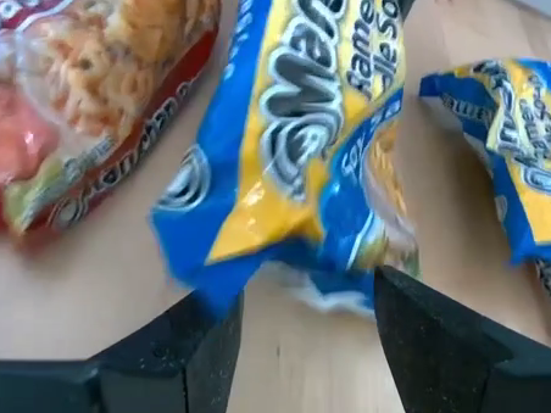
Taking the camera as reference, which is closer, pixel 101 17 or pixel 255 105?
pixel 255 105

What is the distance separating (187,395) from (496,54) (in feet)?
1.07

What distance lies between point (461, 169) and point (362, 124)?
13.6 cm

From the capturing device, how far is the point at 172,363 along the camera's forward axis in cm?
5.7

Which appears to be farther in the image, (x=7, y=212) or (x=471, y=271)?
(x=471, y=271)

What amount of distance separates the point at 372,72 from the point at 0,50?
0.11m

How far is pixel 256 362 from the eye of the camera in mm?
129

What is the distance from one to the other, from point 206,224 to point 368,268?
5.0 cm

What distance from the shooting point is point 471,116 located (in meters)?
0.20

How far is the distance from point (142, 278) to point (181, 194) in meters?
0.06

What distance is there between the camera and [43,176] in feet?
0.35

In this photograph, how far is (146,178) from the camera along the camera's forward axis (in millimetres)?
145

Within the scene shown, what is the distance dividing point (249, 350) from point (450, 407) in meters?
0.07

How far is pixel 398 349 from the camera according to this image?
3.48 inches

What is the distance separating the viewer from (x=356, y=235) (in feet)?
0.32

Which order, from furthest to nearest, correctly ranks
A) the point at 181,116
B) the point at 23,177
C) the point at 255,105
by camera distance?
the point at 181,116 > the point at 23,177 > the point at 255,105

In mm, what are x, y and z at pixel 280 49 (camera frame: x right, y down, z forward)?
(1, -36, 90)

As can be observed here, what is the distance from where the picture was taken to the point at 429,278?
0.17 m

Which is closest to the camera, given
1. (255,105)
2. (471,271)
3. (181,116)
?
(255,105)

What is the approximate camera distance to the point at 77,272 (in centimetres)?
12.1

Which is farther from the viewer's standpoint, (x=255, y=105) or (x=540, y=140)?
(x=540, y=140)

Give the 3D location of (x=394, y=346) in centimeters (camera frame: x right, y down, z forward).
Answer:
(2.7, 3.2, 9.1)

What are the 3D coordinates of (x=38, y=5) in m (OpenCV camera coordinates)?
(-0.072, -0.061, 0.119)
